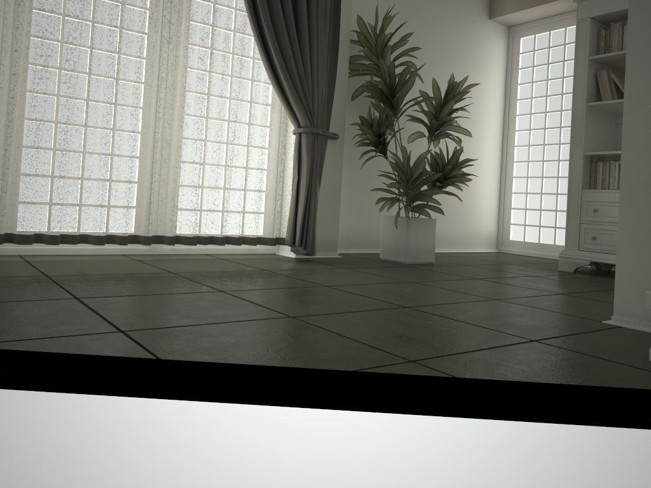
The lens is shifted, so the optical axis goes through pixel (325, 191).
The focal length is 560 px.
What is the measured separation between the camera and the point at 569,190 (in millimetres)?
4484

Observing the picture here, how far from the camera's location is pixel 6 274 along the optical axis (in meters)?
2.63

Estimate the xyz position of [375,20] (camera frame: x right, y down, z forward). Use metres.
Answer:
(0.41, -1.42, 4.65)

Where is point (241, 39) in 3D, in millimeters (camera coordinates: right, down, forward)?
(-574, -1043, 3851)

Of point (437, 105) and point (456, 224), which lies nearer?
point (437, 105)

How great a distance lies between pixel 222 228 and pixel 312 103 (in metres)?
1.09

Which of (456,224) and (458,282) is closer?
(458,282)

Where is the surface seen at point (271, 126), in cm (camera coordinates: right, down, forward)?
(-39, -47, 409)

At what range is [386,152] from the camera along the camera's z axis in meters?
4.51

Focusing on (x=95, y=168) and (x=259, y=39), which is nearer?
(x=95, y=168)

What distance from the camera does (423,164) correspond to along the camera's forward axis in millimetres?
4402

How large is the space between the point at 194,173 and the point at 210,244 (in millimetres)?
501

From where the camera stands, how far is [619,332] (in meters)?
2.14

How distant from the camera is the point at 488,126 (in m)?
6.06

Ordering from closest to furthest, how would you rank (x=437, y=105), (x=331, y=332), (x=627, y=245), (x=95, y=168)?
(x=331, y=332)
(x=627, y=245)
(x=95, y=168)
(x=437, y=105)

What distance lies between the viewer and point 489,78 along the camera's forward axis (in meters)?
6.06

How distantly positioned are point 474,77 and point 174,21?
11.2 ft

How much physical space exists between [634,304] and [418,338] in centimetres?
103

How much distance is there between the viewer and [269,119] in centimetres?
400

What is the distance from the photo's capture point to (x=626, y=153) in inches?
91.5

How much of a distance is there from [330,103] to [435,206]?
1.13m

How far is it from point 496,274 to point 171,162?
2.32 meters

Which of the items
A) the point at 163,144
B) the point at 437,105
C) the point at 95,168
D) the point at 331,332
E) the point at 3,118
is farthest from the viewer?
the point at 437,105
